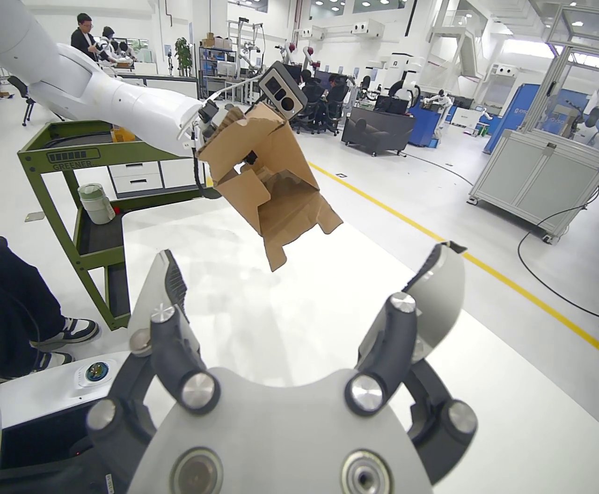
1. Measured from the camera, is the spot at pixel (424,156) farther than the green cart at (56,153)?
yes
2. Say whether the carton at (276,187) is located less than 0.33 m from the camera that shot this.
yes
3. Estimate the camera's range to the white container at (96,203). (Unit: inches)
About 30.4 in.
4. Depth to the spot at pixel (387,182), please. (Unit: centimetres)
296.8 cm.
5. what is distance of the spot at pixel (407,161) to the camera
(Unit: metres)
The depth is 3.901 m.
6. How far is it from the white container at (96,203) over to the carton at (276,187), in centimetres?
About 84.6 cm, straight-line.
